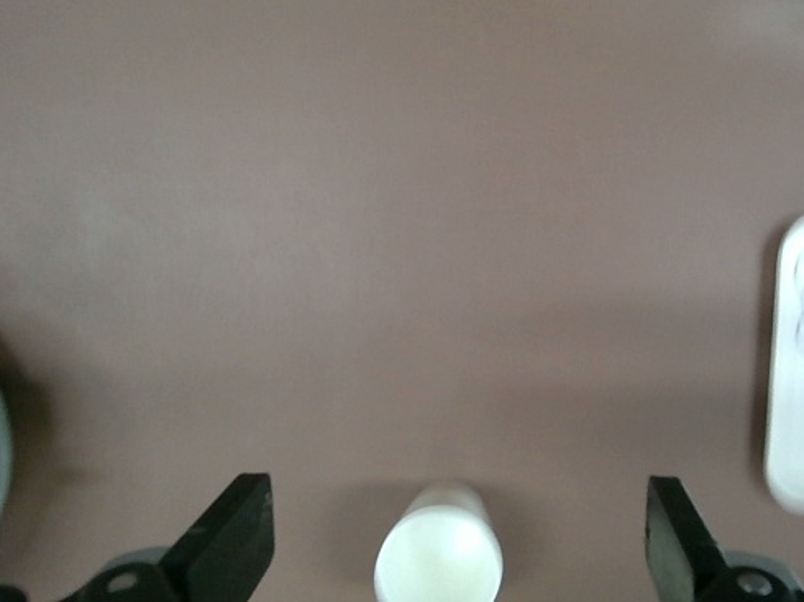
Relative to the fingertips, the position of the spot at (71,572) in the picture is lower.
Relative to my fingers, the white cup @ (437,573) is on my left.
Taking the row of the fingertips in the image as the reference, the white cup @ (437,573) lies below it.
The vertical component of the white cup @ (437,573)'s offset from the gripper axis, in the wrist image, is 15.3 cm down.
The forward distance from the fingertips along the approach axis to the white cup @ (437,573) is 22.8 cm.
